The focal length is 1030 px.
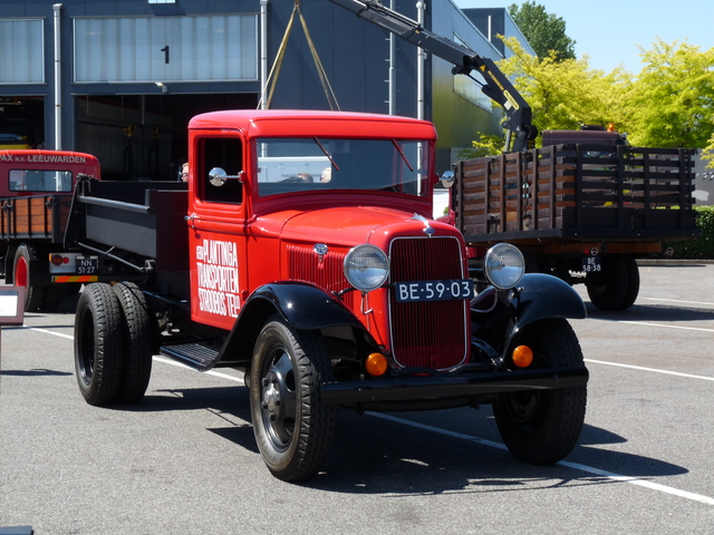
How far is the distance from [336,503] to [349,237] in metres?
1.55

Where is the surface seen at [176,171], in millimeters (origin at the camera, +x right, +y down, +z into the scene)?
(-7996, -4282, 45656)

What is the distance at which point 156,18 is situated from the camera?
3394 centimetres

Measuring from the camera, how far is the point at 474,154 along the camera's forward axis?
1369 inches

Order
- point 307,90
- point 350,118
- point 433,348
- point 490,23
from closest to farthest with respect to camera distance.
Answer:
point 433,348 → point 350,118 → point 307,90 → point 490,23

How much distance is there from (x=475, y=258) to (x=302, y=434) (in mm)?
11314

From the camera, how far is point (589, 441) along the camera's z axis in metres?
6.59

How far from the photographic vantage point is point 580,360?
5.94 meters

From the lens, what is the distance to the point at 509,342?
19.5ft

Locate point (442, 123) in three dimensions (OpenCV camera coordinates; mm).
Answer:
(2932, -4963, 35344)

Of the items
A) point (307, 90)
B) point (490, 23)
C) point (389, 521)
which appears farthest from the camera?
point (490, 23)

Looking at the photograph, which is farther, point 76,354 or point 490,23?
point 490,23

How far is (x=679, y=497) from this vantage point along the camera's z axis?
520cm

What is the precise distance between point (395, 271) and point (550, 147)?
29.3ft

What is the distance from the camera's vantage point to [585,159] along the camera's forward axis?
14.0 meters

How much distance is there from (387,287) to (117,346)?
2.73m

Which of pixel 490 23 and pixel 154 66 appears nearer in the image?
pixel 154 66

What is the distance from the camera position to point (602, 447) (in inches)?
253

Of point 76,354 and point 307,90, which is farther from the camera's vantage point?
point 307,90

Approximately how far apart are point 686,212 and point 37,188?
34.5 feet

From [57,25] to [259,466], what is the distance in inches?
1215

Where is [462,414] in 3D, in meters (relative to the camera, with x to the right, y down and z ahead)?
(0.78, 1.09, 7.65)

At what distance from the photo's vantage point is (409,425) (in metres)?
7.21
